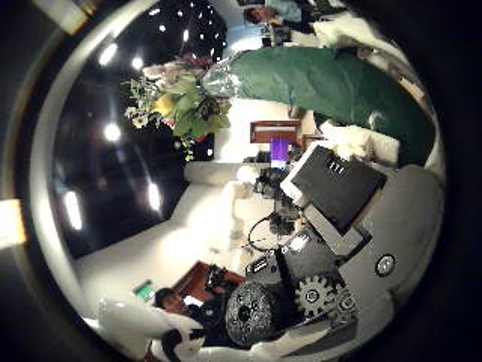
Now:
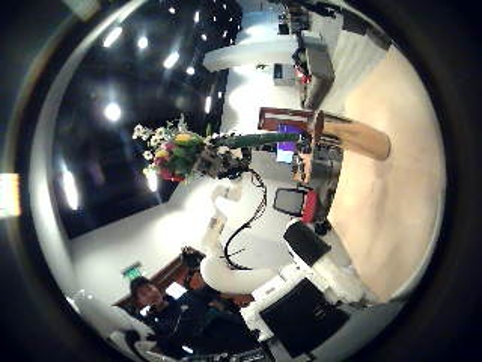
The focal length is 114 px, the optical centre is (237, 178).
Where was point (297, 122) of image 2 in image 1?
[287, 133]
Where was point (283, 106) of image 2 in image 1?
[272, 118]
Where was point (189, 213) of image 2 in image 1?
[192, 228]
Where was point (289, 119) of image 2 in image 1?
[279, 130]
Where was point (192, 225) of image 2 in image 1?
[197, 240]
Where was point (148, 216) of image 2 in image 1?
[152, 234]
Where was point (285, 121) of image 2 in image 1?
[275, 133]
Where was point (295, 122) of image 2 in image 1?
[286, 133]
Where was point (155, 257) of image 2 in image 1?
[166, 273]
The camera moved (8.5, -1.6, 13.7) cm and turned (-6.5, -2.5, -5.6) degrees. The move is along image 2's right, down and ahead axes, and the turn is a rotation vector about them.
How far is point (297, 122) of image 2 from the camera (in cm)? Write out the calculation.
Same point in image 1: (287, 133)
Lens distortion: too large to triangulate
Estimated depth ≈ 299.1 cm
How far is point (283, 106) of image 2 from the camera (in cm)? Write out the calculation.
Same point in image 1: (272, 118)
Lens distortion: too large to triangulate
Estimated depth ≈ 306.6 cm
